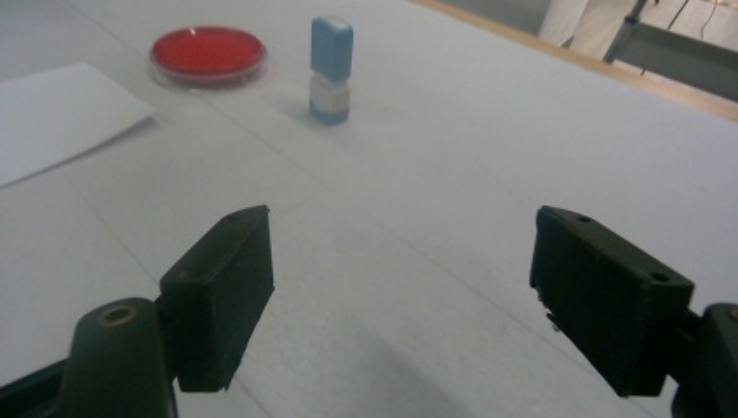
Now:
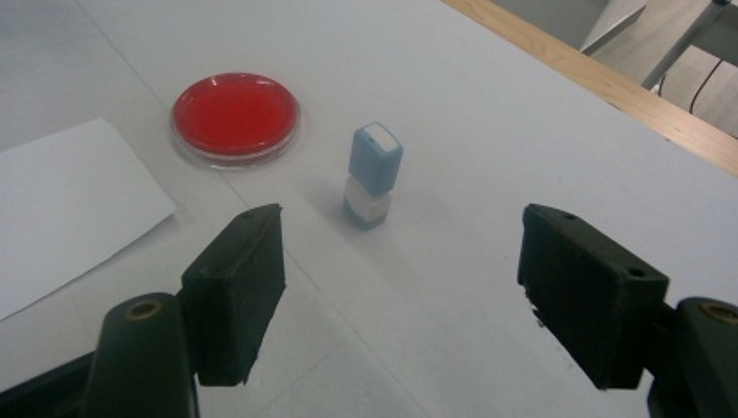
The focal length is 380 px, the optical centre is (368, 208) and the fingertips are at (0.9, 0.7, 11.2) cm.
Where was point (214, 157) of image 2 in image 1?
[191, 78]
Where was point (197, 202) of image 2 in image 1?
[177, 113]
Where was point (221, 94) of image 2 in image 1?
[195, 38]
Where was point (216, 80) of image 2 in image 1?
[190, 30]
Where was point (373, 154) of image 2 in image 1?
[328, 33]
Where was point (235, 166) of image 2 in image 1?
[211, 88]
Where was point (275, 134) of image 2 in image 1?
[245, 62]
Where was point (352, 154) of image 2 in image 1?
[312, 44]
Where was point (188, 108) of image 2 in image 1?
[165, 47]
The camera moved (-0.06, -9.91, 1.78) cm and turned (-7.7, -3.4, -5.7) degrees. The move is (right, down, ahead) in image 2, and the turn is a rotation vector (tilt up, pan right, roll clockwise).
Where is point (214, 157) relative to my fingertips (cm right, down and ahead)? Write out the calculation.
In image 1: (191, 78)
Lens distortion: small
Corrected for the turn = (191, 78) rotated by (7.7, 3.4, 5.7) degrees = (225, 5)
Parallax in y = 5 - 157 = -152 px
Pixels from centre = 5 - 208 = -203 px
Depth = (focal length · move down - pixels from centre · move ahead) / parallax = (380 · (-9.91) - (-203) · 1.78) / (-152) = (-3765.8 - (-361.34)) / (-152) = -3404.46 / (-152) = 22.4 cm
Right of the camera = (x - centre x) · depth / focal length = (214 - 368) · 22.4 / 380 = -9.1 cm
Down from the camera = (y - centre y) · depth / focal length = (157 - 208) · 22.4 / 380 = -3.0 cm
Offset = (right, down, depth) - fingertips = (-9.1, -3.0, 22.4) - (0.9, 0.7, 11.2) = (-10.0, -3.7, 11.2) cm
Between the fingers? no
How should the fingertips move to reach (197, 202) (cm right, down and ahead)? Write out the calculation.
In image 1: (177, 113)
Lens distortion: small
Corrected for the turn = (177, 113) rotated by (7.7, 3.4, 5.7) degrees = (209, 42)
Parallax in y = 42 - 202 = -160 px
Pixels from centre = 42 - 208 = -166 px
Depth = (focal length · move down - pixels from centre · move ahead) / parallax = (380 · (-9.91) - (-166) · 1.78) / (-160) = (-3765.8 - (-295.48)) / (-160) = -3470.32 / (-160) = 21.7 cm
Right of the camera = (x - centre x) · depth / focal length = (197 - 368) · 21.7 / 380 = -9.8 cm
Down from the camera = (y - centre y) · depth / focal length = (202 - 208) · 21.7 / 380 = -0.3 cm
Offset = (right, down, depth) - fingertips = (-9.8, -0.3, 21.7) - (0.9, 0.7, 11.2) = (-10.7, -1.0, 10.5) cm
Between the fingers? no
